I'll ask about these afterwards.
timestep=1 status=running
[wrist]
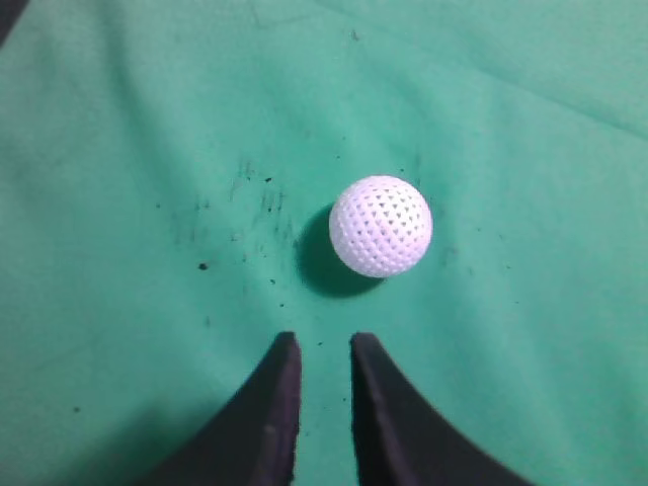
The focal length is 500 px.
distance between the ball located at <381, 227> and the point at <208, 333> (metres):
0.093
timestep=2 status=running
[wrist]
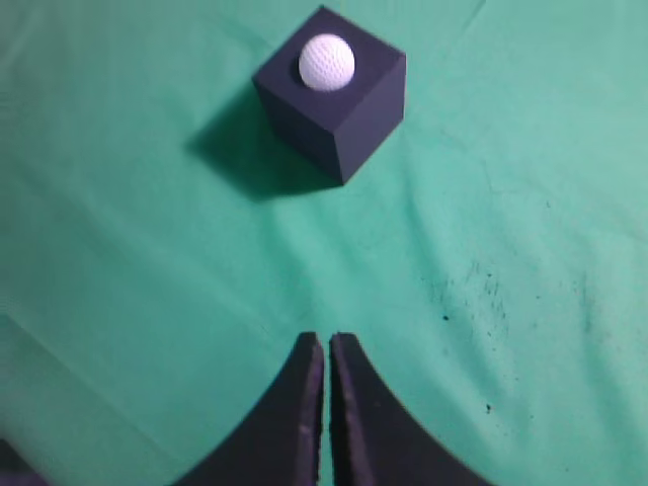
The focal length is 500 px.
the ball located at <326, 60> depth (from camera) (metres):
0.350
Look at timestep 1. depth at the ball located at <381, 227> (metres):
0.182
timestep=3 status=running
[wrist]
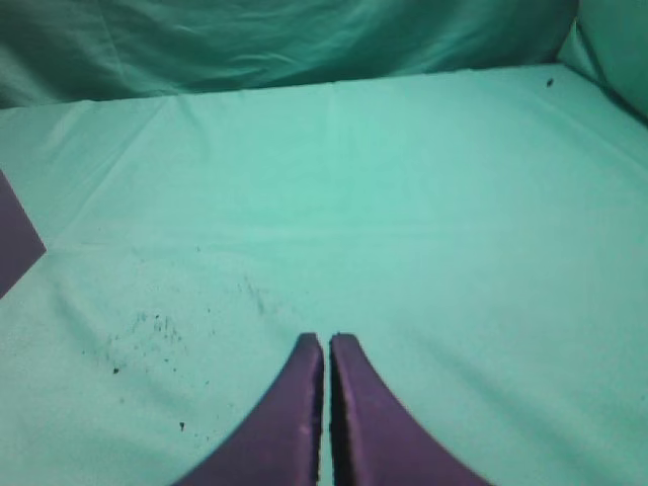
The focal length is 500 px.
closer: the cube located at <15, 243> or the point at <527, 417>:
point at <527, 417>
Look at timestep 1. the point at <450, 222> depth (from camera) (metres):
0.220
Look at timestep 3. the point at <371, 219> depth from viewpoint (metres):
0.409
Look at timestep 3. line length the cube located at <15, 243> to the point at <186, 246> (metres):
0.131
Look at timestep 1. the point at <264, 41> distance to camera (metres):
0.228
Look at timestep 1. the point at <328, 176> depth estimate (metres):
0.222
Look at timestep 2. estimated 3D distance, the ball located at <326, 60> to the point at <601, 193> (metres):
0.235
